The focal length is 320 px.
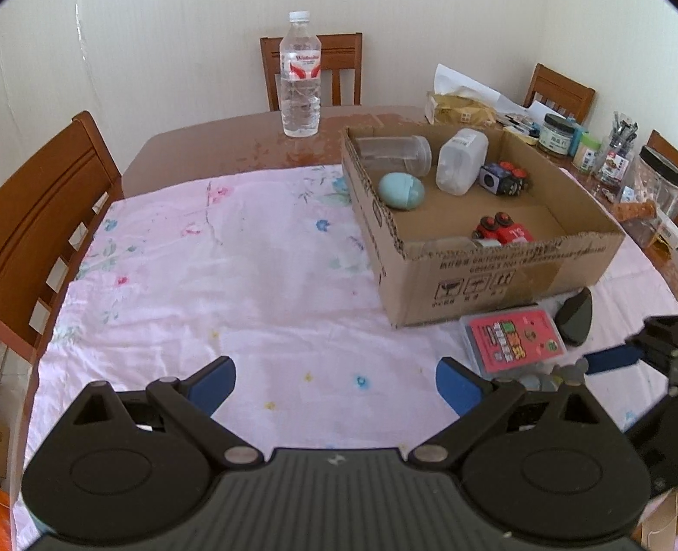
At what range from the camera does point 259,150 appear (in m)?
0.472

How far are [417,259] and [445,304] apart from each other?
6.0 centimetres

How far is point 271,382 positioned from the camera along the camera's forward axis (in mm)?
211

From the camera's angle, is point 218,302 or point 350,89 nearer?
point 218,302

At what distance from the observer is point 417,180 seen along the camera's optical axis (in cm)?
33.5

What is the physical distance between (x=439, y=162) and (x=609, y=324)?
0.263 meters

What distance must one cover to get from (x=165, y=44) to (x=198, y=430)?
4.424 feet

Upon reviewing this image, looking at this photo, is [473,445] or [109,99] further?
[109,99]

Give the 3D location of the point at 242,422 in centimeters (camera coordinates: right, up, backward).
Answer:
(-6.3, -9.6, -18.9)

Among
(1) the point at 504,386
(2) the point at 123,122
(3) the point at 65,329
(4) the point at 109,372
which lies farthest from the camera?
(2) the point at 123,122

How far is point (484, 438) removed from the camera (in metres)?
0.065

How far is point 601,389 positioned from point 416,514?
0.271 metres

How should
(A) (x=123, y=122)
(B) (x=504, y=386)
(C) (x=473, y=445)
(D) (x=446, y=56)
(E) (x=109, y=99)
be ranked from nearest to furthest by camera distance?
(C) (x=473, y=445), (B) (x=504, y=386), (E) (x=109, y=99), (A) (x=123, y=122), (D) (x=446, y=56)

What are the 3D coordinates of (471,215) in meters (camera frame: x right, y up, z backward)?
(0.145, 0.066, -0.328)

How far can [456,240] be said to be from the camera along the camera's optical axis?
23.9 cm

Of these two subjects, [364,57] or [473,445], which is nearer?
[473,445]

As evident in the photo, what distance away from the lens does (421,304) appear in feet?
0.734

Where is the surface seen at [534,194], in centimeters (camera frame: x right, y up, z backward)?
(25.8, 10.8, -36.0)

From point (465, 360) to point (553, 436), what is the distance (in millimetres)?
177

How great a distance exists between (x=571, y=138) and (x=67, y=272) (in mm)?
875

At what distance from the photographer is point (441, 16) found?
969mm

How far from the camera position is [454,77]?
0.487 meters

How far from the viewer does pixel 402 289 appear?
0.683 feet
